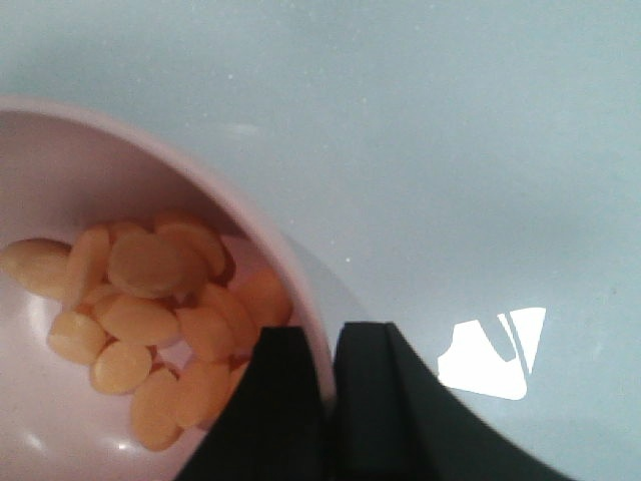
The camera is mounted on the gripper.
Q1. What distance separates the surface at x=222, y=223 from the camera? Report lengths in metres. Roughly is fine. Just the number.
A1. 0.14

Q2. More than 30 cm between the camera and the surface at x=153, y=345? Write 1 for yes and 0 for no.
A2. 0

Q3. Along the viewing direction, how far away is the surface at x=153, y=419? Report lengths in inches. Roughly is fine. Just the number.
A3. 6

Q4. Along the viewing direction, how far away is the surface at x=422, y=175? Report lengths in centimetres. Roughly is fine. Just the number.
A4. 15

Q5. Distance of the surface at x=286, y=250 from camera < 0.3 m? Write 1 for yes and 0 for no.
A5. 1

